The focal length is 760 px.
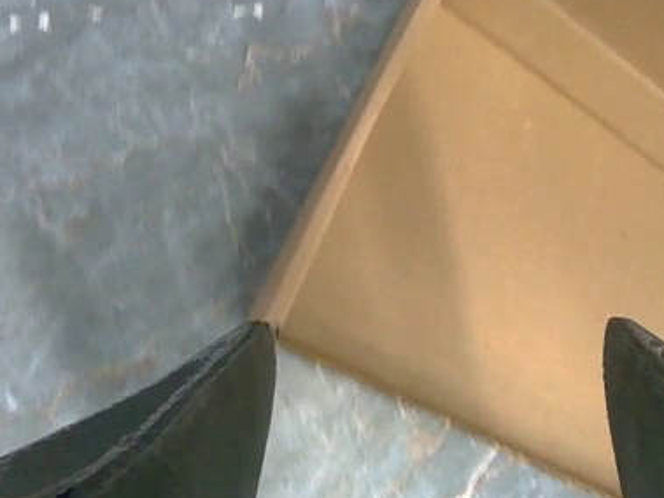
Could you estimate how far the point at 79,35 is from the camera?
225mm

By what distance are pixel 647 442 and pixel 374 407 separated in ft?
0.477

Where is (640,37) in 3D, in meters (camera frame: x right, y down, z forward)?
(0.101, -0.070, 0.236)

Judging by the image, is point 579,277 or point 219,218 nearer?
point 219,218

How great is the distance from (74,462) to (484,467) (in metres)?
0.204

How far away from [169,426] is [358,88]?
0.174 metres

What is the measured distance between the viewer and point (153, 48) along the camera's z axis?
0.759ft

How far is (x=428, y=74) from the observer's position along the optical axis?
262mm

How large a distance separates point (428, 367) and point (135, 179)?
0.112 meters

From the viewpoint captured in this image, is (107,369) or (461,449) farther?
(461,449)

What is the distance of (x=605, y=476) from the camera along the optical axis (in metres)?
0.285

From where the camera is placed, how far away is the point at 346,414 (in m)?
0.249

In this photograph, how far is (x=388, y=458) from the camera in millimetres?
254

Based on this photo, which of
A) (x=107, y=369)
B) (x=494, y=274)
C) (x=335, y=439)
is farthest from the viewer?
(x=494, y=274)

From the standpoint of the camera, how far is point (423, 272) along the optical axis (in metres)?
0.260

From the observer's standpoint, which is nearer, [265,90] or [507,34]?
[265,90]

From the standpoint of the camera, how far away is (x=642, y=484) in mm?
115

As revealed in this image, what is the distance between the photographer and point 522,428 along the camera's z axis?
272 mm

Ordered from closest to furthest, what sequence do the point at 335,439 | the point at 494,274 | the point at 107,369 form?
the point at 107,369, the point at 335,439, the point at 494,274

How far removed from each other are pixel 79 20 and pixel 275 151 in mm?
66

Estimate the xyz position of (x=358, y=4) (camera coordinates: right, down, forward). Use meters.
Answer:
(0.009, -0.082, 0.253)

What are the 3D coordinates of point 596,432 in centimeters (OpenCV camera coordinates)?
(10.3, 7.1, 28.4)

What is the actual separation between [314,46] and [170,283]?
87 millimetres
